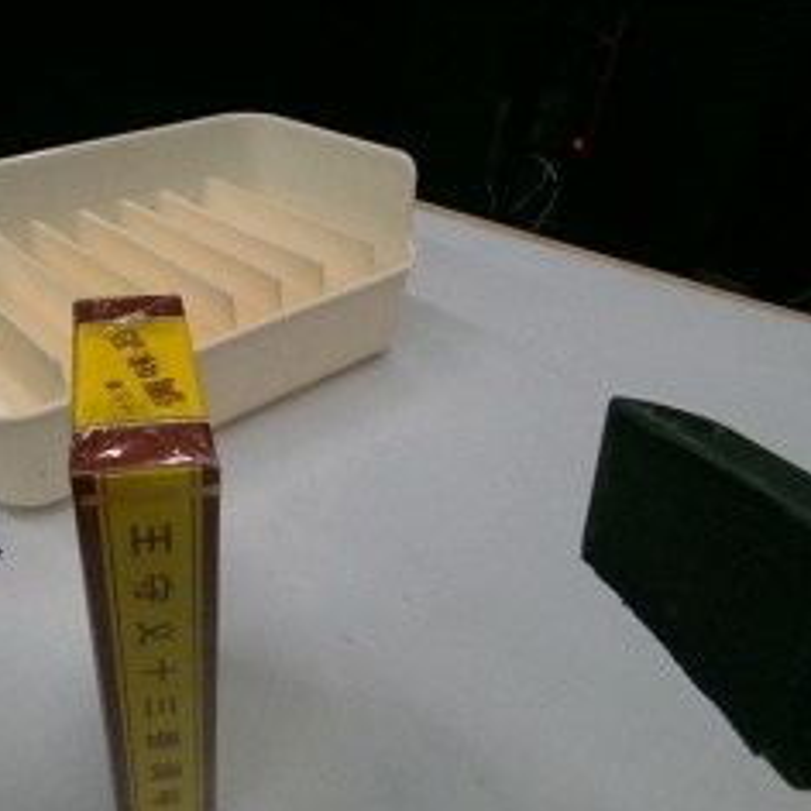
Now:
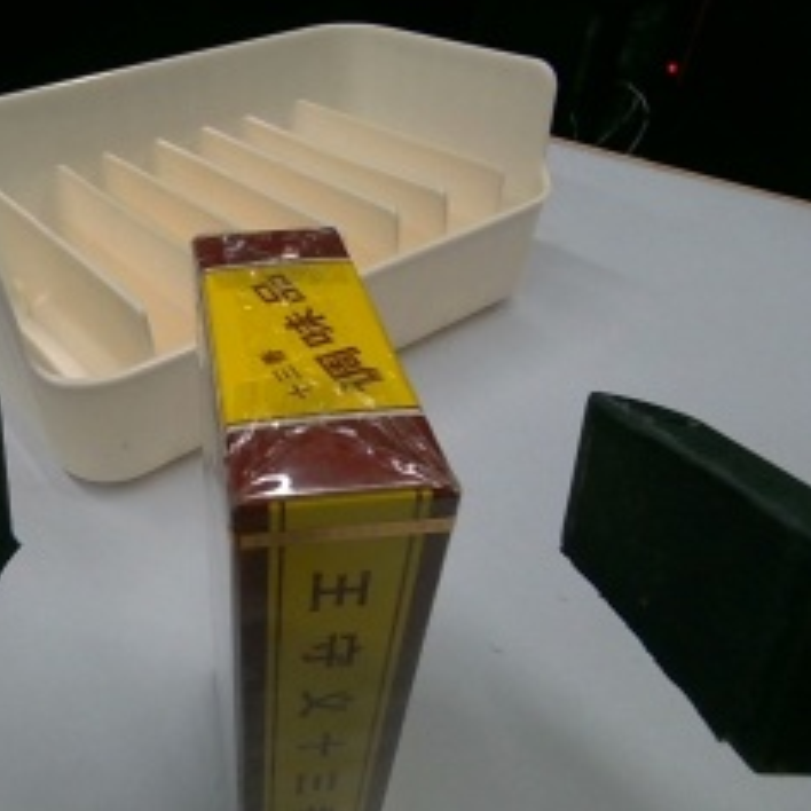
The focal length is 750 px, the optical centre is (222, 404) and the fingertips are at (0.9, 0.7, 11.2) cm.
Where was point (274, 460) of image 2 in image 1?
[101, 448]
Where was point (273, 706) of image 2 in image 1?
[117, 635]
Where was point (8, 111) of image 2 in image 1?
out of view
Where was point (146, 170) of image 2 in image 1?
[69, 237]
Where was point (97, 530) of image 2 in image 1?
[17, 549]
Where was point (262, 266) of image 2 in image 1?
[119, 322]
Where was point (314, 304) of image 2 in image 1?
[150, 349]
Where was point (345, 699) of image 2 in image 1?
[169, 629]
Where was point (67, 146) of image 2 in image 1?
[0, 215]
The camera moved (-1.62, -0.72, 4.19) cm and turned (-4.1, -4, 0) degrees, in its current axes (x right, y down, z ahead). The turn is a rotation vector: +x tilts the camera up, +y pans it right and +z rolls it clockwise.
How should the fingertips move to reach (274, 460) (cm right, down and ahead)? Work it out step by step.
In image 1: (101, 448)
Lens distortion: small
With the camera's turn undone = (101, 448) rotated by (4.1, 4, 0) degrees = (154, 394)
Disparity in x = 154 - 274 = -120 px
Pixels from centre = 154 - 222 = -68 px
Depth = (focal length * move right - pixels from centre * move ahead) / disparity = (750 * (-1.62) - (-68) * 4.19) / (-120) = (-1215 - (-284.92)) / (-120) = -930.08 / (-120) = 7.8 cm
Right of the camera = (x - centre x) * depth / focal length = (274 - 222) * 7.8 / 750 = 0.5 cm
Down from the camera = (y - centre y) * depth / focal length = (460 - 404) * 7.8 / 750 = 0.6 cm
Offset = (right, down, depth) - fingertips = (0.5, 0.6, 7.8) - (0.9, 0.7, 11.2) = (-0.4, -0.1, -3.4) cm
Between the fingers? maybe
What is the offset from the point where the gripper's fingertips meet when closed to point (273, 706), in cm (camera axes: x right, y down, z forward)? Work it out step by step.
In image 1: (117, 635)
Lens distortion: small
With the camera's turn undone = (117, 635) rotated by (4.1, 4, 0) degrees = (171, 576)
Disparity in y = 576 - 706 = -130 px
Pixels from centre = 576 - 404 = 172 px
Depth = (focal length * move down - pixels from centre * move ahead) / disparity = (750 * (-0.72) - 172 * 4.19) / (-130) = (-540 - 720.68) / (-130) = -1260.68 / (-130) = 9.7 cm
Right of the camera = (x - centre x) * depth / focal length = (273 - 222) * 9.7 / 750 = 0.7 cm
Down from the camera = (y - centre y) * depth / focal length = (706 - 404) * 9.7 / 750 = 3.9 cm
Offset = (right, down, depth) - fingertips = (0.7, 3.9, 9.7) - (0.9, 0.7, 11.2) = (-0.2, 3.2, -1.5) cm
Between the fingers? no
